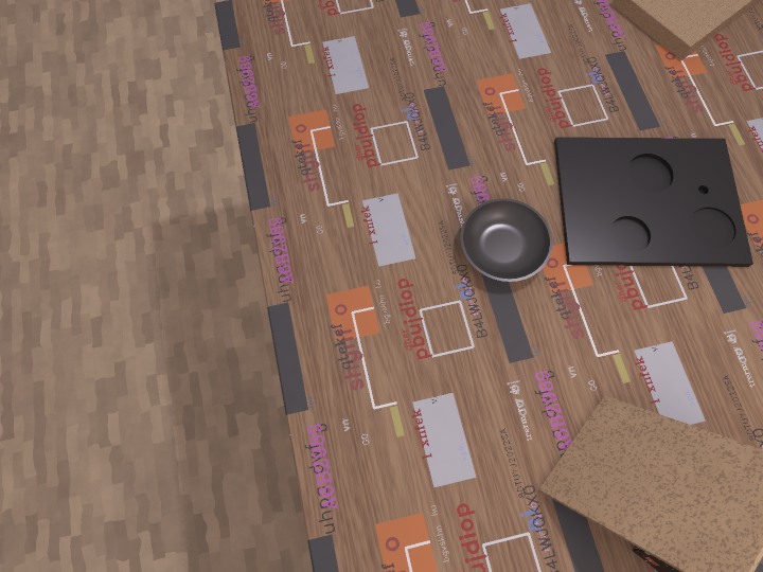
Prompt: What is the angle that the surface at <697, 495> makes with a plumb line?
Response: 43°.

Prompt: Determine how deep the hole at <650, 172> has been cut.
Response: 0.7 cm.

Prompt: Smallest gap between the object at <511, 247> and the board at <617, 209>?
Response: 2.4 cm.

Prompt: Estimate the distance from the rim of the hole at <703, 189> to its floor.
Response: 0.8 cm.

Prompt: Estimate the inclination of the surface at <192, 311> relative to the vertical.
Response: 90°.

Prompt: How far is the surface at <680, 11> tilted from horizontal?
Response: 0°.

